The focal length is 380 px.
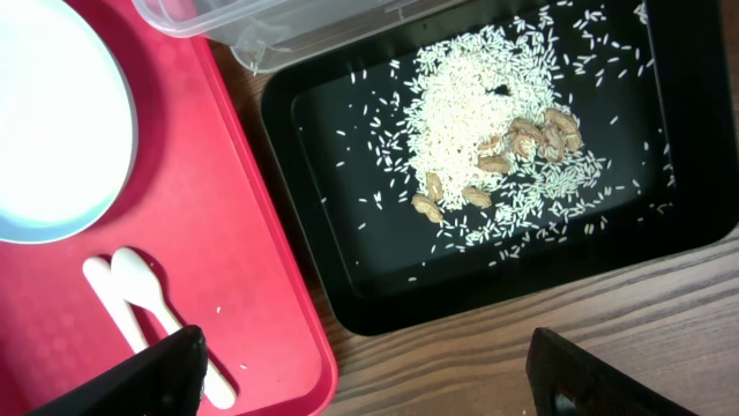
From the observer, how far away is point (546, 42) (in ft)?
0.818

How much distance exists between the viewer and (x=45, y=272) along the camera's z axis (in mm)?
305

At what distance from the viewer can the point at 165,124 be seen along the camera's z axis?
0.904ft

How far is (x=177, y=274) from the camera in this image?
0.980 ft

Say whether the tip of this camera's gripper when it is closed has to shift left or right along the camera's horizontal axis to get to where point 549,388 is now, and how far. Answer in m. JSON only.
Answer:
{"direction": "right", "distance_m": 0.041}

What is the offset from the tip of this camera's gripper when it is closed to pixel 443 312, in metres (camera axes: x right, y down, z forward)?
(0.056, 0.041, 0.174)

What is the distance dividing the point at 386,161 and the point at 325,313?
130 mm

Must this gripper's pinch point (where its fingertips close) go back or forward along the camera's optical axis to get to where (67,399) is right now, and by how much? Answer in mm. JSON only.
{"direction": "back", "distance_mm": 36}

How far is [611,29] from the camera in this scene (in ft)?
0.808

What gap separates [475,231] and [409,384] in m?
0.140

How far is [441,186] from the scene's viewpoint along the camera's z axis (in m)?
0.270

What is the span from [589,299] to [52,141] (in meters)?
0.425

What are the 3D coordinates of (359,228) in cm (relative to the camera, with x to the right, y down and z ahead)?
(-0.5, 1.6, 28.3)

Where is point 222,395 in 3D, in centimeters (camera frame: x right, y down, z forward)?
(-12.0, 15.8, 31.1)

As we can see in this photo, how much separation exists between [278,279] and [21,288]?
0.220 m

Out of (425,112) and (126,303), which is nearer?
(425,112)

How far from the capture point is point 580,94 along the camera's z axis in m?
0.255

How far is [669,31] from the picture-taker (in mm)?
235

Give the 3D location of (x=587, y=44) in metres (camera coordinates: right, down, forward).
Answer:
(0.148, -0.109, 0.249)

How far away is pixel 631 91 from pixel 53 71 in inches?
15.97

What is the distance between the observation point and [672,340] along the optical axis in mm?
290

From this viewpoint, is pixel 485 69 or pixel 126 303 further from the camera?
pixel 126 303

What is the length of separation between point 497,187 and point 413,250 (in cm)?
7.6

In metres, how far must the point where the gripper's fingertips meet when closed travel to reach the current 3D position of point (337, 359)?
0.233

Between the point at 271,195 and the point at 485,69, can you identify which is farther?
the point at 271,195

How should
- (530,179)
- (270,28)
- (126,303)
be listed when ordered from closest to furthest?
(270,28), (530,179), (126,303)

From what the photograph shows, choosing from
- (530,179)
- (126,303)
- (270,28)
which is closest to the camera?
(270,28)
